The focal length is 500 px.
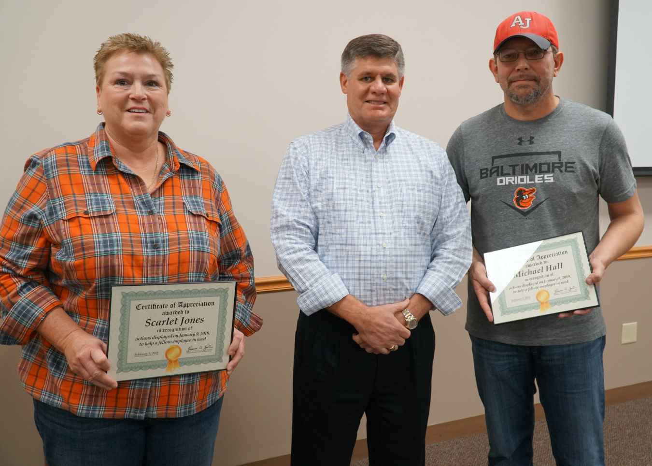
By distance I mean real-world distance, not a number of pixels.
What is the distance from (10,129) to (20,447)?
1228mm

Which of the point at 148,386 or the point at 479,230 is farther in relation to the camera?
the point at 479,230

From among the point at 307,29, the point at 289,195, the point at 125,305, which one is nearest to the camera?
the point at 125,305

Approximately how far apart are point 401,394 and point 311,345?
0.32 metres

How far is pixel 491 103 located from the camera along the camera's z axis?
2666 mm

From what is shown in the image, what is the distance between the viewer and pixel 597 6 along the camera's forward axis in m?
2.79

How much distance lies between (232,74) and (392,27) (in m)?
0.83

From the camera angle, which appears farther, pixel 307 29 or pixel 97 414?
pixel 307 29

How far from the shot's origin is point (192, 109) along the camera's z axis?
2061mm

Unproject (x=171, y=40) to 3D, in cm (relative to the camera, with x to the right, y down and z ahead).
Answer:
(-62, -77, 200)

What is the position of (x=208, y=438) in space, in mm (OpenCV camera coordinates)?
(-336, 591, 1432)

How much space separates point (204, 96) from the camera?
2068mm

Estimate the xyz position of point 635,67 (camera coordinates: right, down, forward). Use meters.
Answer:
(1.74, -0.93, 2.80)

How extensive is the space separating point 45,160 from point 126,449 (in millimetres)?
775

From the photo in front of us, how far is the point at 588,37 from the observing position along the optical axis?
280 cm

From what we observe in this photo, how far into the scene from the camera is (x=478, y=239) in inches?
68.6

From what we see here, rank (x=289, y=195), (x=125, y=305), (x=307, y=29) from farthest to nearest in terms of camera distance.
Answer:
(x=307, y=29), (x=289, y=195), (x=125, y=305)

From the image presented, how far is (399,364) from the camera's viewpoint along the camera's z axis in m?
1.54

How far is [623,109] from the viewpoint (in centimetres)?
283

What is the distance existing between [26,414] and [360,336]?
4.64ft

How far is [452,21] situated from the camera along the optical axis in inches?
98.9

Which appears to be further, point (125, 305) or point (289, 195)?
point (289, 195)

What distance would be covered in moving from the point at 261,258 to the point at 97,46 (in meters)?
1.07
